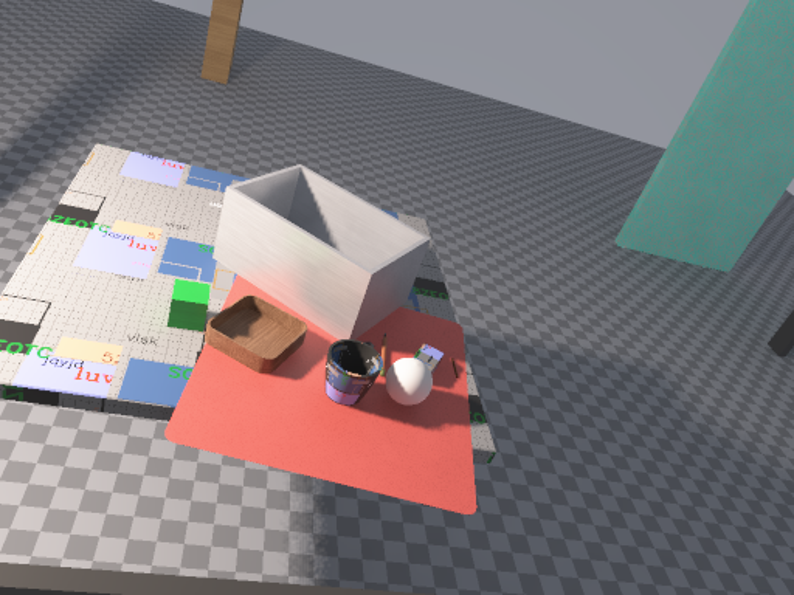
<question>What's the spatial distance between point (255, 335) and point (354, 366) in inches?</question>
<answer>Approx. 6.5 in.</answer>
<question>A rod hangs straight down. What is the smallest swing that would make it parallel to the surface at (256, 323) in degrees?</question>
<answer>Approx. 89°.</answer>
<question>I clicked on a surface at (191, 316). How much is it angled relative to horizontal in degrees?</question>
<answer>Approx. 90°.</answer>
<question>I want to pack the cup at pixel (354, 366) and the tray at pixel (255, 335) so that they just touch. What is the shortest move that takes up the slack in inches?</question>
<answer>Approx. 2.6 in.</answer>
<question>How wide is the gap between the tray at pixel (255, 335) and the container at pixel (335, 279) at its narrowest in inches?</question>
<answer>Approx. 1.8 in.</answer>
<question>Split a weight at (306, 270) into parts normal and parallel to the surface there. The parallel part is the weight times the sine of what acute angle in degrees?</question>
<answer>Approx. 90°.</answer>
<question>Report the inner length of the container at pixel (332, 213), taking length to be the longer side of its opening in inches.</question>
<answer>Approx. 11.0 in.</answer>
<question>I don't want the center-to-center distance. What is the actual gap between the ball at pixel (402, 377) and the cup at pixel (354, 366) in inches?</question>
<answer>Approx. 0.8 in.</answer>
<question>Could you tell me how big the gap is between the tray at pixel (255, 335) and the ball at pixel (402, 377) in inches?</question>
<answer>Approx. 5.7 in.</answer>
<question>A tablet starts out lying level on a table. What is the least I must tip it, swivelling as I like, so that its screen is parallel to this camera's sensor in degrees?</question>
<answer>Approx. 58°.</answer>
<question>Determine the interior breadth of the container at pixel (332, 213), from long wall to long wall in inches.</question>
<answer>Approx. 7.3 in.</answer>
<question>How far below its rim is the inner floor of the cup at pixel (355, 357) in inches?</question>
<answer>Approx. 2.6 in.</answer>
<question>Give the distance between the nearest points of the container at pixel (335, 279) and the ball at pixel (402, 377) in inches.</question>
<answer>Approx. 3.9 in.</answer>
